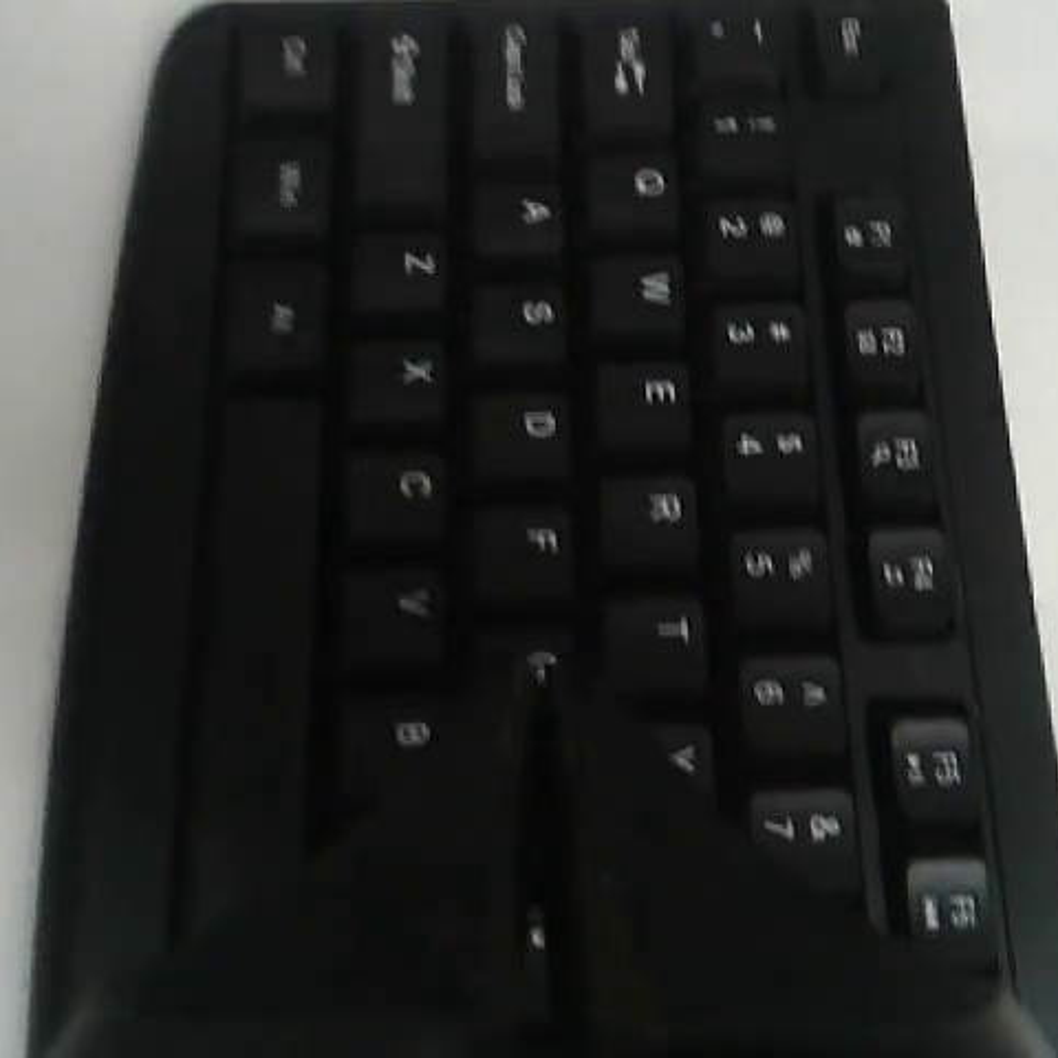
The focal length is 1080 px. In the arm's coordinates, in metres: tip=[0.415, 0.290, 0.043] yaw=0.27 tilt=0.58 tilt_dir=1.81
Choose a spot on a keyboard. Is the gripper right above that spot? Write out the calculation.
Keyboard: pixel (532, 316)
Going straight down, the gripper lands at: (527, 774)
Offset right in the picture ≈ 0.000 m
Offset up in the picture ≈ 0.068 m
Picture right, in the arm's axes = (cos(yaw), sin(yaw)) = (cos(0.27), sin(0.27)) = (0.964, 0.267)
Picture up, in the arm's axes = (-sin(yaw), cos(yaw)) = (-0.267, 0.964)
Move = offset right × picture right + offset up × picture up = 0.000 × (0.964, 0.267) + 0.068 × (-0.267, 0.964) = (-0.018, 0.066) m
New position = tip + move = (0.415, 0.290) + (-0.018, 0.066) = (0.397, 0.356) m
Distance to move = √((-0.018)² + 0.066²) = 0.068 m
Lined up (within 0.02 m)? 0.068 ≥ 0.02, so no
